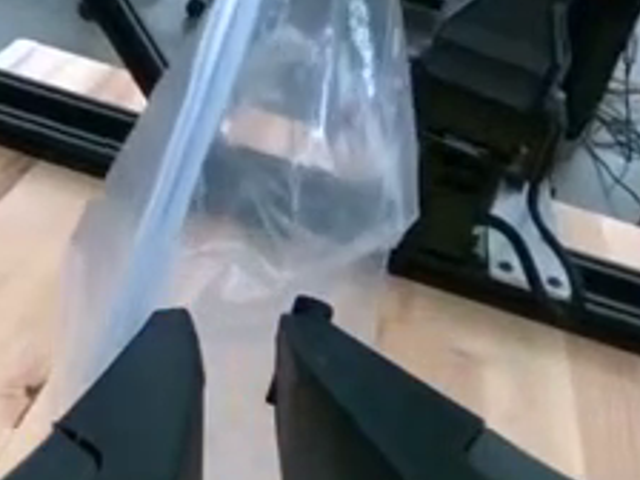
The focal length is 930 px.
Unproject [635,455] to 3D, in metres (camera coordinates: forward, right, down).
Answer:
(0.531, 0.162, 0.114)

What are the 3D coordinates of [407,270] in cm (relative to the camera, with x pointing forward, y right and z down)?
(61.6, 5.2, 1.9)

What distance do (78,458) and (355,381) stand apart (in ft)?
0.09

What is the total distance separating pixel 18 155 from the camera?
60.5cm

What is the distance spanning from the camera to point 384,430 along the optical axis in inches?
3.02

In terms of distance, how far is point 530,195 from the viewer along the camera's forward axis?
1.992 feet

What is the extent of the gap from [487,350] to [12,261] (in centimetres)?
28.4

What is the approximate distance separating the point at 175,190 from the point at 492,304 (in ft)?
1.69

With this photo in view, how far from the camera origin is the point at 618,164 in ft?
9.46

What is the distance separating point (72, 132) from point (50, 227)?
0.10 m

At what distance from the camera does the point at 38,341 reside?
0.46 m

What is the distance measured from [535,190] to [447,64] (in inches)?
4.43

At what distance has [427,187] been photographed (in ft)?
1.93

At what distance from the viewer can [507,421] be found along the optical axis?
0.52m

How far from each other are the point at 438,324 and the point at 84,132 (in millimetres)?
269

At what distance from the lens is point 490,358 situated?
0.57m

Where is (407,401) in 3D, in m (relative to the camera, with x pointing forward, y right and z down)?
(0.083, 0.007, 0.014)

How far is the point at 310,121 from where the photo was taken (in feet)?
0.53
